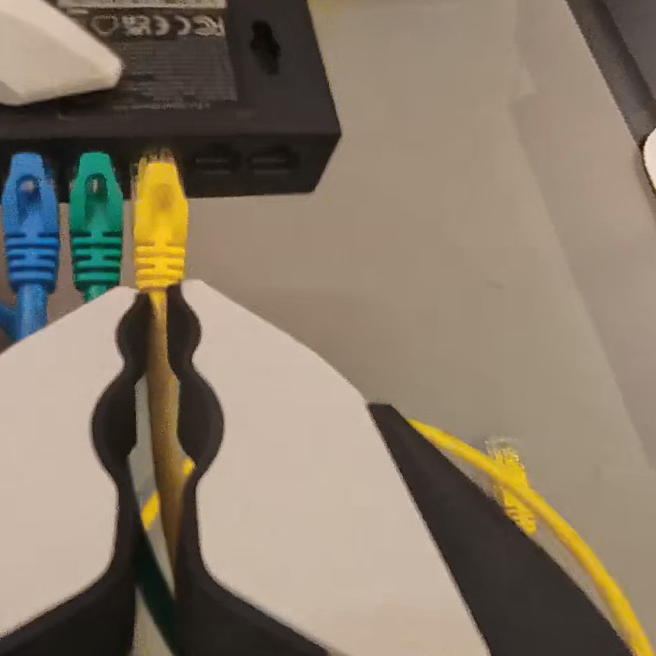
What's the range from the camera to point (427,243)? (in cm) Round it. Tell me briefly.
Estimated at 36 centimeters.

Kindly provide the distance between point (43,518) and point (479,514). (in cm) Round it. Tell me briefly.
Roughly 5 centimeters in a straight line.

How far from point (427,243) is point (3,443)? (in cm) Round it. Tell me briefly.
roughly 30 centimeters

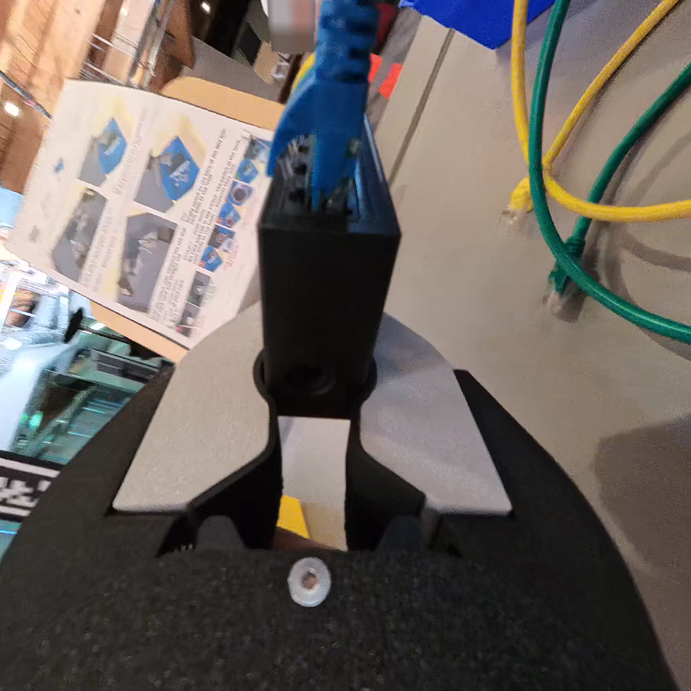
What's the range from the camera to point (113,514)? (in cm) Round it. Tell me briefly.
Estimated at 6 centimeters.

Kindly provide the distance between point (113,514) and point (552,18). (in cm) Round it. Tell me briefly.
Roughly 26 centimeters in a straight line.

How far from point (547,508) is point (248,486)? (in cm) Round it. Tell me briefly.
roughly 5 centimeters

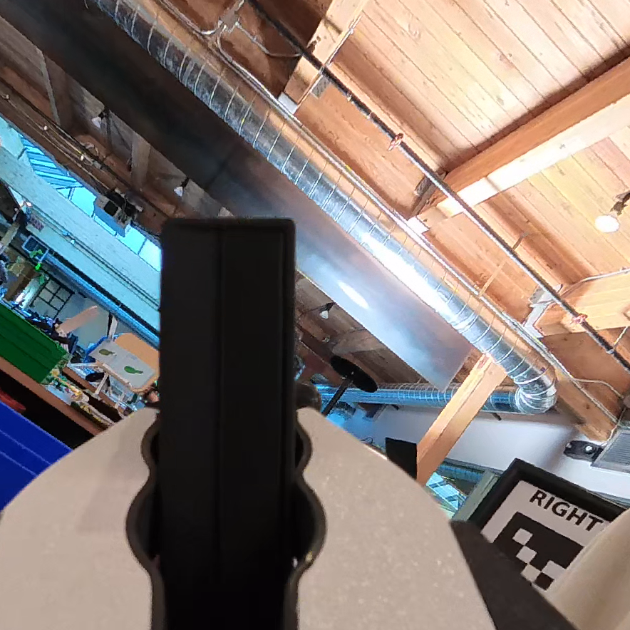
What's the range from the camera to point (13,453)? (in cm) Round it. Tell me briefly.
Estimated at 53 centimeters.

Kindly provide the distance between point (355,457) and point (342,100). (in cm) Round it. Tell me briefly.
Roughly 456 centimeters in a straight line.

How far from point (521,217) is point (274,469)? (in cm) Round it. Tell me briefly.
roughly 467 centimeters

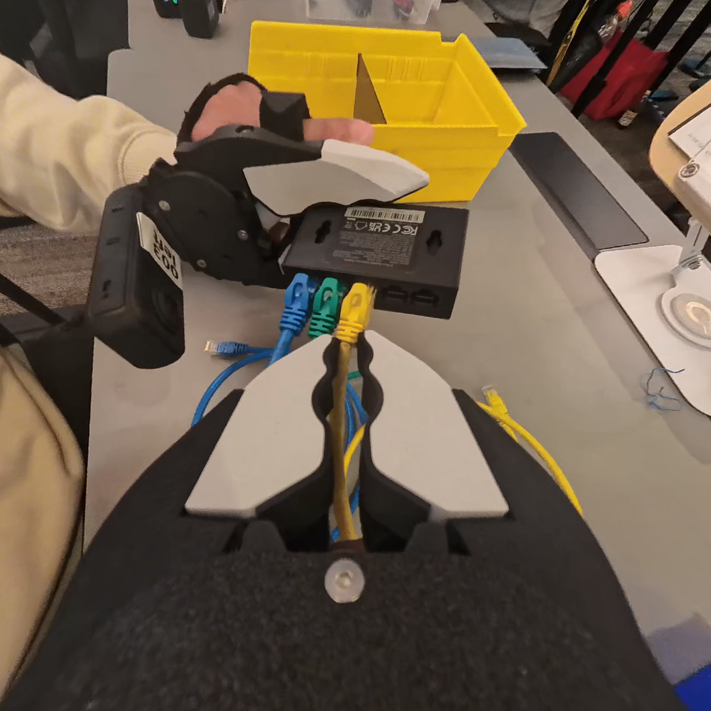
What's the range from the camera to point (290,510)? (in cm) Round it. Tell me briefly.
Estimated at 7 centimeters.

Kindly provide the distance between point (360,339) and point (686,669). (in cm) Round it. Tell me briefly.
Roughly 36 centimeters in a straight line.

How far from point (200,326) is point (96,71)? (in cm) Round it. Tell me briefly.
roughly 97 centimeters

